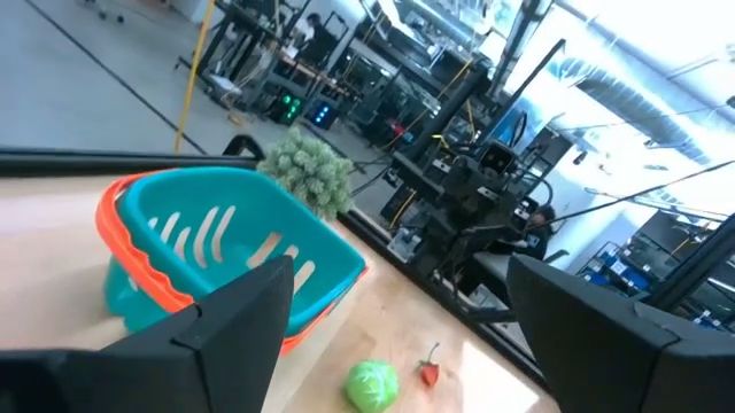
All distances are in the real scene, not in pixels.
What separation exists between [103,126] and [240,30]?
243.8 centimetres

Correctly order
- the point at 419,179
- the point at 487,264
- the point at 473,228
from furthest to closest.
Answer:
the point at 419,179
the point at 487,264
the point at 473,228

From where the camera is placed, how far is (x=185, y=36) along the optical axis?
15.045 ft

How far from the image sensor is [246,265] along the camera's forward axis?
430 millimetres

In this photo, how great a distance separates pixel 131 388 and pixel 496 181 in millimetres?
582

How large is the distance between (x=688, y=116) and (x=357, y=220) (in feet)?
14.009

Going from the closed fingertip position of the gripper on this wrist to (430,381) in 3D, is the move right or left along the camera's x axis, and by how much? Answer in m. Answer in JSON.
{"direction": "right", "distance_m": 0.065}

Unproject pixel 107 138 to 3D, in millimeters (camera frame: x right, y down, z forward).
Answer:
(-1464, -400, 2048)

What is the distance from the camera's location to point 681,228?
12.682 feet

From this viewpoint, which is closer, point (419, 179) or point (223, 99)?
point (419, 179)

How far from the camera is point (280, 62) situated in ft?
13.879

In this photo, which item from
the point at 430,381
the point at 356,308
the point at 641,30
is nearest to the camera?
the point at 430,381

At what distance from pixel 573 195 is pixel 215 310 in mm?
4778

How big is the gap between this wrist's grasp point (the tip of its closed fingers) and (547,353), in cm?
4.2

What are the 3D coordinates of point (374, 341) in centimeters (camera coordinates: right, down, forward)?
(0.6, 16.7, 47.2)

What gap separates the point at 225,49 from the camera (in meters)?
4.114

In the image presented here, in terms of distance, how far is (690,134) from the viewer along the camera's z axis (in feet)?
12.034

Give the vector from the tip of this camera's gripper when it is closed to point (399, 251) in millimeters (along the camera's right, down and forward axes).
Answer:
(49, 68, 665)

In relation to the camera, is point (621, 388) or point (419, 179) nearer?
point (621, 388)

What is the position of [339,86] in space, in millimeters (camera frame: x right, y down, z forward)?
(-373, -1482, 4456)

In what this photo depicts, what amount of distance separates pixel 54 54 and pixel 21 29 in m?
0.283

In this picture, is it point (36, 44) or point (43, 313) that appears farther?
point (36, 44)

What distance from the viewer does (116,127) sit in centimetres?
220.2

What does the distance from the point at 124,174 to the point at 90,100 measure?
2.451m

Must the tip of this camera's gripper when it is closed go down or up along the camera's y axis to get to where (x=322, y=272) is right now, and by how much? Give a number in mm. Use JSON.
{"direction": "down", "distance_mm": 52}

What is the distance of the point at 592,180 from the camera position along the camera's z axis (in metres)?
4.158

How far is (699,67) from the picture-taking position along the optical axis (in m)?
3.279
